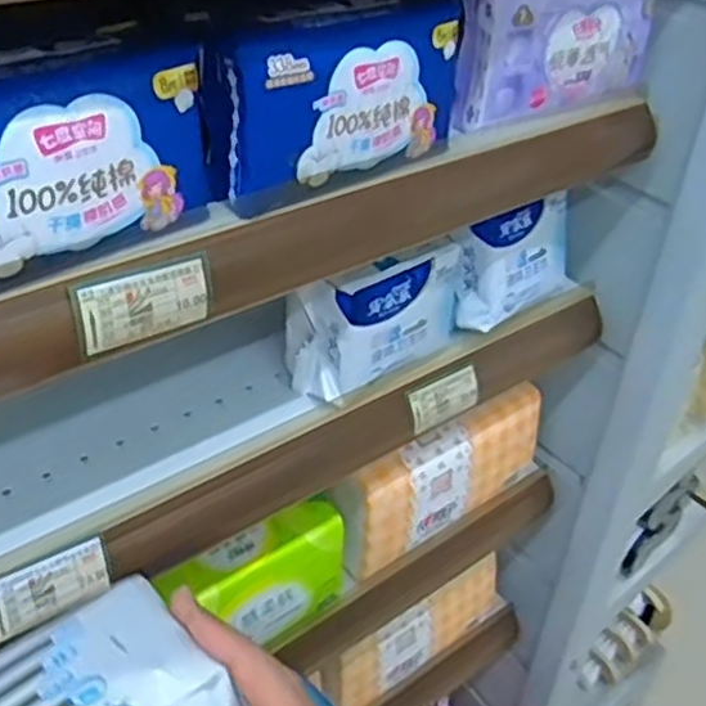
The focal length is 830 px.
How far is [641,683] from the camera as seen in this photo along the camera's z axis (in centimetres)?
126.7

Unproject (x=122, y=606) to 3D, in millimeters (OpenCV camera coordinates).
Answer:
(-97, 104, 365)

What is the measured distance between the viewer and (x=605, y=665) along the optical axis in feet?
3.797

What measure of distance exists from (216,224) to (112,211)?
0.063m

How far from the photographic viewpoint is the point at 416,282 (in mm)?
516

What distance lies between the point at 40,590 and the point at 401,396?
243 mm

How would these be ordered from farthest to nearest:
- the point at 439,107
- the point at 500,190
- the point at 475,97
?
the point at 500,190
the point at 475,97
the point at 439,107

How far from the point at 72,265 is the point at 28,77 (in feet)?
0.261

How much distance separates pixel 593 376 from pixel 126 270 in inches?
19.90

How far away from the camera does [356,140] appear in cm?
40.9

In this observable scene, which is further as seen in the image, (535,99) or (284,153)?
(535,99)

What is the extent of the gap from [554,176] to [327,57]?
0.312 metres

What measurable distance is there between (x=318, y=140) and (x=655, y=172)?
1.097ft

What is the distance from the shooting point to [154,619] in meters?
0.352

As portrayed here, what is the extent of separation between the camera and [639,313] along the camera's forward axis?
26.78 inches

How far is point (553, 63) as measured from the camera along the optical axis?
0.496 metres

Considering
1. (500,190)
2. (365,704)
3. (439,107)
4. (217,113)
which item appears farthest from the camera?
(365,704)

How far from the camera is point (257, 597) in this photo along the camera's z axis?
580 mm

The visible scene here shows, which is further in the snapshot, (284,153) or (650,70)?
(650,70)

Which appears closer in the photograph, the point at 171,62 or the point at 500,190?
the point at 171,62

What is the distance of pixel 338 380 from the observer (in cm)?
52.7

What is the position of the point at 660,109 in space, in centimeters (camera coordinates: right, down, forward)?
(22.4, -17.9, 59.6)

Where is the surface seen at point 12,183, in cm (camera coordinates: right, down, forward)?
(-13.2, -6.6, 31.0)
